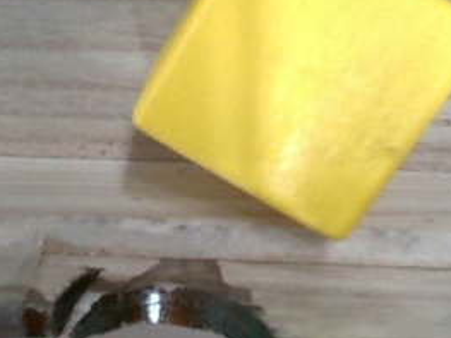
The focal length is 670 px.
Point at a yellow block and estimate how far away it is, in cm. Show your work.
Pixel: (309, 62)
Opposite edges: (193, 0), (414, 141)
Size in the image = sqrt((414 - 193)^2 + (141 - 0)^2) = 262 px
True size ≈ 4.9 cm
Distance from the camera = focal length * true size / size in the image = 670 * 4.9 / 262 = 12.5 cm
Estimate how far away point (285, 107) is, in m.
0.12
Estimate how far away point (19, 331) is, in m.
0.12
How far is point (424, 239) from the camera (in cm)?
14.3
